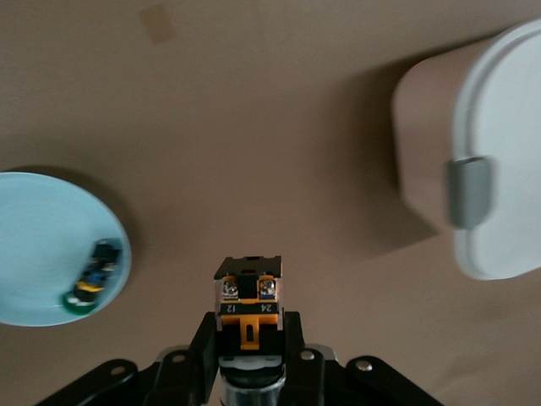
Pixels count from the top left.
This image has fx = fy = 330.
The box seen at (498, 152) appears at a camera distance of 26.2 cm.
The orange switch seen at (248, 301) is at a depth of 13.7 cm.
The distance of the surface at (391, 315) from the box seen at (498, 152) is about 34.7 cm.
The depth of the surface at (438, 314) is 55.7 cm.
